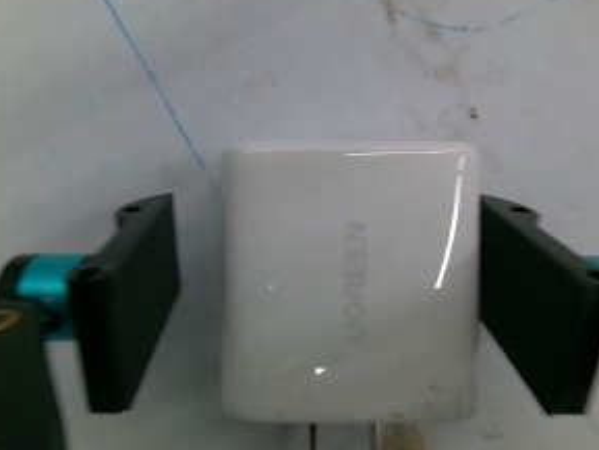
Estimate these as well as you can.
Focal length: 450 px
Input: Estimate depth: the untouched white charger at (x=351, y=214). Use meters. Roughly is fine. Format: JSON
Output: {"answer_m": 0.08}
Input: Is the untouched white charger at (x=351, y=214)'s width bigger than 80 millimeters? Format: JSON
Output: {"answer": false}
